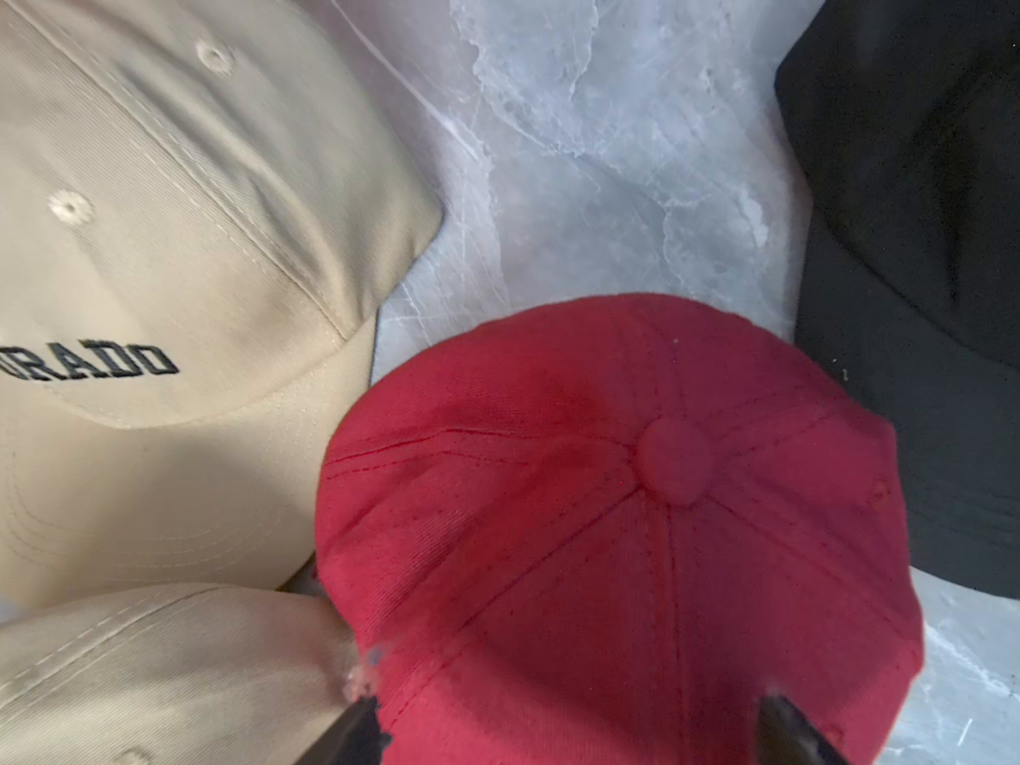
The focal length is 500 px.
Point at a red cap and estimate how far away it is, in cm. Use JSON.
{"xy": [611, 511], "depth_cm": 10.1}
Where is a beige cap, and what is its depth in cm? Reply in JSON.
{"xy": [151, 211], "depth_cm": 15.2}
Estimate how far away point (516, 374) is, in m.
0.122
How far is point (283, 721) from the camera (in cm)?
17.3
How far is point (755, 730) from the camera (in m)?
0.097
